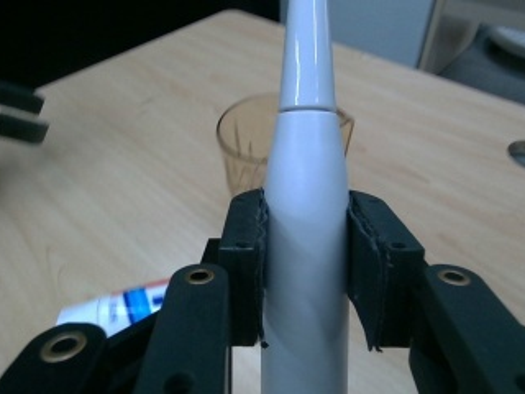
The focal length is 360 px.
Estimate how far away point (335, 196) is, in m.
0.094
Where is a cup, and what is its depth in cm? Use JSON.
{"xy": [248, 119], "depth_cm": 27.0}
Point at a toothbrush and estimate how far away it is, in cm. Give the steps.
Pixel: (305, 186)
Endpoints: (264, 196), (348, 197)
Span in the image = √((348 − 264)² + (197 − 196)²) = 84 px
Actual span ≈ 2.2 cm
Depth = focal length × actual span ÷ span in the image = 360 × 2.2 ÷ 84 = 9.4 cm
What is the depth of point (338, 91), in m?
0.456
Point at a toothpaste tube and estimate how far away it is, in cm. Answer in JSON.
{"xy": [118, 309], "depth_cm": 22.5}
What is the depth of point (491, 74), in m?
1.608
